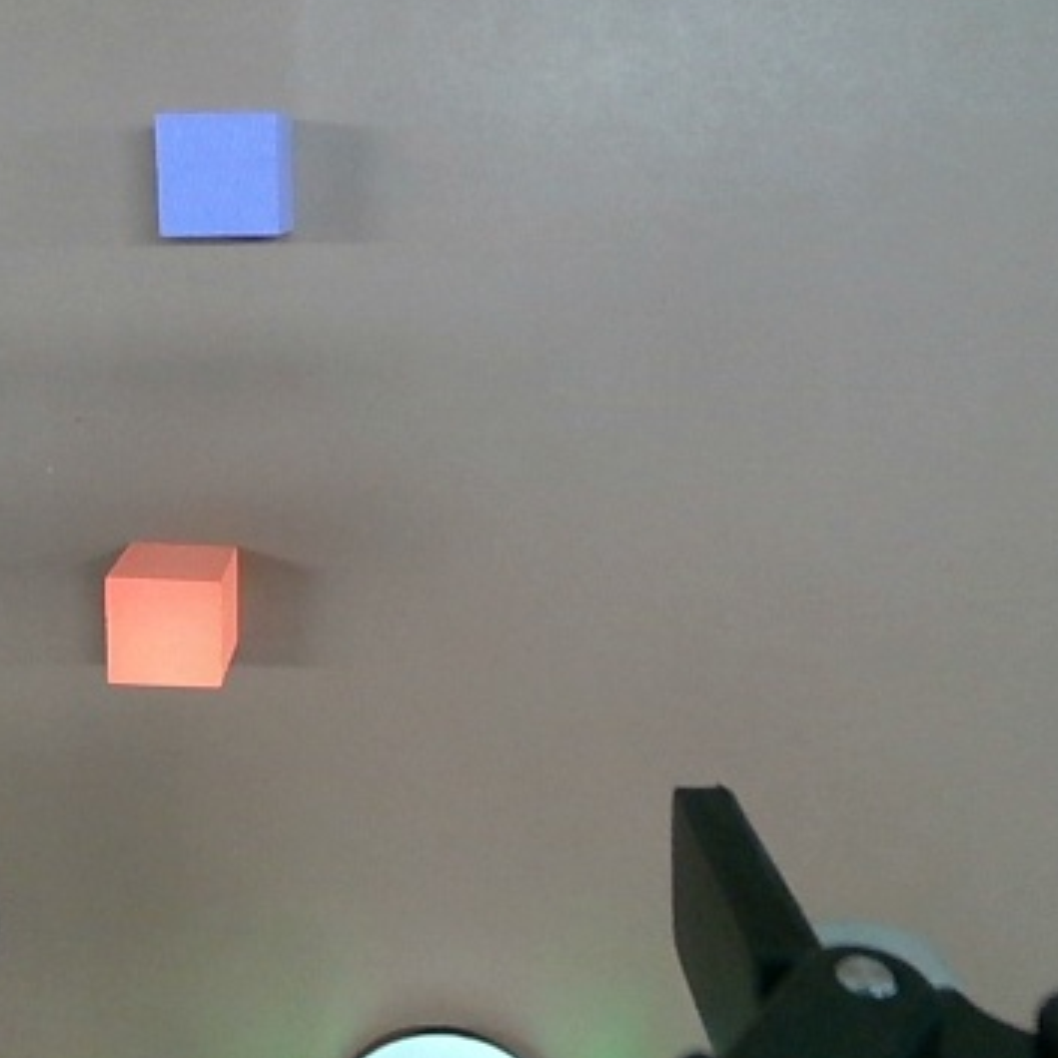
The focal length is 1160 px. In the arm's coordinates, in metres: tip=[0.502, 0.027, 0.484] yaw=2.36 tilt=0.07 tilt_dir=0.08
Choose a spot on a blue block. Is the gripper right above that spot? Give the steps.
Blue block: pixel (226, 166)
Where the gripper would land: (423, 345)
Offset right in the image: about -0.094 m
Offset up in the image: about 0.097 m
Image right, in the arm's axes = (cos(yaw), sin(yaw)) = (cos(2.36), sin(2.36)) = (-0.710, 0.704)
Image up, in the arm's axes = (-sin(yaw), cos(yaw)) = (-0.704, -0.710)
Move = offset right * image right + offset up * image up = -0.094 * (-0.710, 0.704) + 0.097 * (-0.704, -0.710) = (-0.002, -0.135) m
New position = tip + move = (0.502, 0.027) + (-0.002, -0.135) = (0.500, -0.108) m
Length of the move = sqrt((-0.002)^2 + (-0.135)^2) = 0.135 m
Lined up (within 0.02 m)? 0.135 >= 0.02, so no
